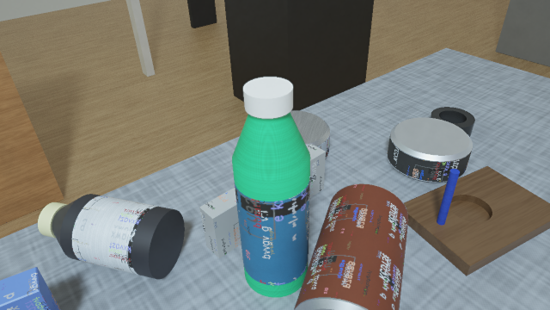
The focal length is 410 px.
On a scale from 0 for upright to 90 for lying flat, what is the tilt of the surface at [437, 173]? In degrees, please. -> 0 deg
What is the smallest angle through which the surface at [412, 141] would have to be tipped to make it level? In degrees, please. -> 0 deg
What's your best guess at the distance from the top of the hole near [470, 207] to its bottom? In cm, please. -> 0.8 cm
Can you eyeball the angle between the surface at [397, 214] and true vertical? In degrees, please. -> 45 deg
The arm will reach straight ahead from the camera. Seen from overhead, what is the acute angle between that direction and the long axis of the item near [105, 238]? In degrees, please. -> 72 deg
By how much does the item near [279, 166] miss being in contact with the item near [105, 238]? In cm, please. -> 5.9 cm
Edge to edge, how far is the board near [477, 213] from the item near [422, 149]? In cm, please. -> 0.7 cm
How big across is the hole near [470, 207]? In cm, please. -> 3.8 cm
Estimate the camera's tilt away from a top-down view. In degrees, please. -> 55 deg
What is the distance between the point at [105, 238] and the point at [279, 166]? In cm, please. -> 15.9 cm
